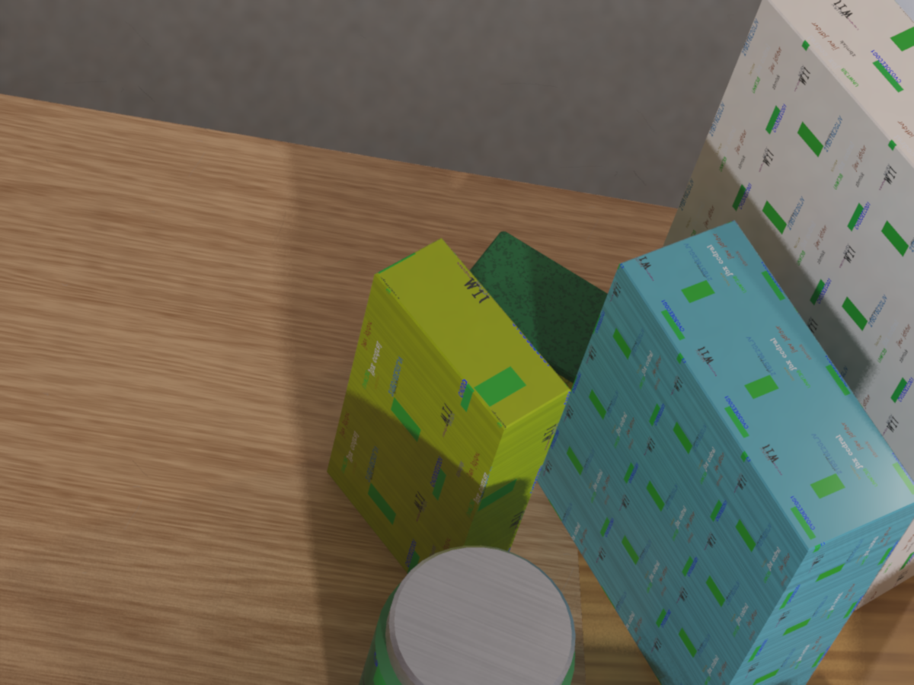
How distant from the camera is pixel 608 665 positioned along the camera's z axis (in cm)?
126.0

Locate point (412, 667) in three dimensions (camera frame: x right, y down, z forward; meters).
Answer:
(-0.019, 0.137, 1.076)

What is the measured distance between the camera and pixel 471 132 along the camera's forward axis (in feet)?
5.869

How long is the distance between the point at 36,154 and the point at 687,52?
20.03 inches

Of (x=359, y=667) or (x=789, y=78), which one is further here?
(x=359, y=667)

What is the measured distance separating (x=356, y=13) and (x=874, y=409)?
1.995ft

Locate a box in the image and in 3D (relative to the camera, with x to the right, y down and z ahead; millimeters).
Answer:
(442, 412), at (-6, 31, 1151)

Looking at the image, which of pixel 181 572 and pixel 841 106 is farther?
pixel 181 572

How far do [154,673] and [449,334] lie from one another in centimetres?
23.1

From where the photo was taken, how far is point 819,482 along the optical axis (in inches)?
43.22

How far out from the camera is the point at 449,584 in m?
1.099

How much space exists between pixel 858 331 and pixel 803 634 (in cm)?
14.3

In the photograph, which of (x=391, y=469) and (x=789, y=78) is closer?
(x=789, y=78)

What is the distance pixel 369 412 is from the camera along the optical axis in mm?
1216

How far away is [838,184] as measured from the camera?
1.155 metres

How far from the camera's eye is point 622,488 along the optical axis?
122.0 cm

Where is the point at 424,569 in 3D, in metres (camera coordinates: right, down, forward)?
(-0.014, 0.098, 1.101)

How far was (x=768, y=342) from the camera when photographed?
113.3cm
